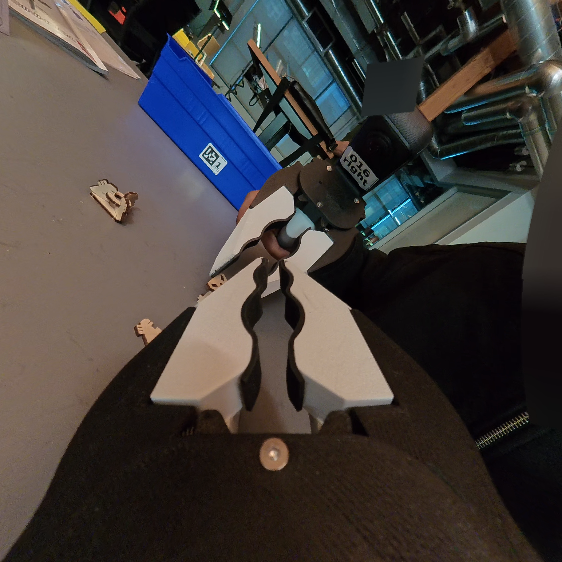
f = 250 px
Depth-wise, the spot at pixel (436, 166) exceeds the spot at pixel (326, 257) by 369.2 centimeters.
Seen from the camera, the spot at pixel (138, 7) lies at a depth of 155.6 centimeters.
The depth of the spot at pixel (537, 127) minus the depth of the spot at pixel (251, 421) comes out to 189.9 centimeters.
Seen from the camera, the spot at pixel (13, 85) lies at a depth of 19.2 centimeters.
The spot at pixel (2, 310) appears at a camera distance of 10.1 centimeters.
